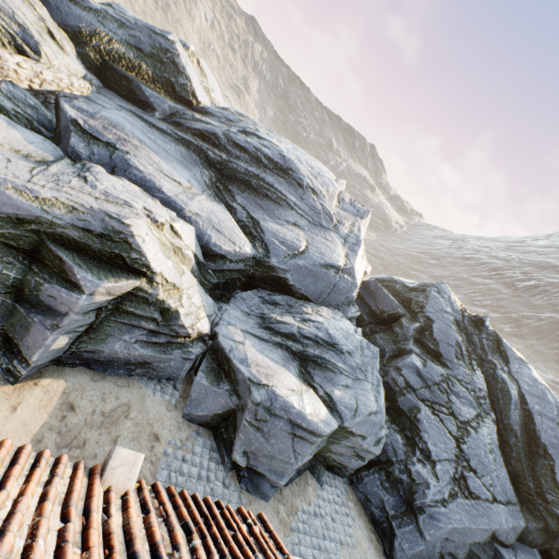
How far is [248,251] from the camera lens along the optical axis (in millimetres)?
10016

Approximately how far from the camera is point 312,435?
24.8 ft

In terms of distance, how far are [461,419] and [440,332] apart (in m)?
4.11

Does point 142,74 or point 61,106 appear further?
point 142,74

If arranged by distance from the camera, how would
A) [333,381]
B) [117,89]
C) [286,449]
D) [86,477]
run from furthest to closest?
[117,89] > [333,381] > [286,449] > [86,477]

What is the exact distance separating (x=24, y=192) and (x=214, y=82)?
71.2ft

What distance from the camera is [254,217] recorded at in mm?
11992

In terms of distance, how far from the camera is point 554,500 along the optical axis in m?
10.5

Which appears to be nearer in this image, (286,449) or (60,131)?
(286,449)

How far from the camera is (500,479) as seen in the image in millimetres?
10148

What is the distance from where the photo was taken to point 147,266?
6578mm

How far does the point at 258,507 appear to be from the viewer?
7.29 metres

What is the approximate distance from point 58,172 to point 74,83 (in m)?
7.30

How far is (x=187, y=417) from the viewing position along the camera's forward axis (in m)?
7.57

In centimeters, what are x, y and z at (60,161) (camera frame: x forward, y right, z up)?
(762, -596, 323)

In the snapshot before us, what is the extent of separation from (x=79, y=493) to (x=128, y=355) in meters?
4.88

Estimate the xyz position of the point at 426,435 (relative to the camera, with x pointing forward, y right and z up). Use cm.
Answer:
(1036, 545, -578)

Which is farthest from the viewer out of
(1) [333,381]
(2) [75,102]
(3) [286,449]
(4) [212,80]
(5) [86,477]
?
(4) [212,80]

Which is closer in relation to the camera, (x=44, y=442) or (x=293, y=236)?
(x=44, y=442)

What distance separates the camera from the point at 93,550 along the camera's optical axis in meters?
2.09

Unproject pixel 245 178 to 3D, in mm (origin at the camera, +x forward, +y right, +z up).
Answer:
(13758, -1655, 4966)

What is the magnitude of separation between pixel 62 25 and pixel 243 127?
8.77 m

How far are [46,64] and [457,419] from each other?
68.3 ft
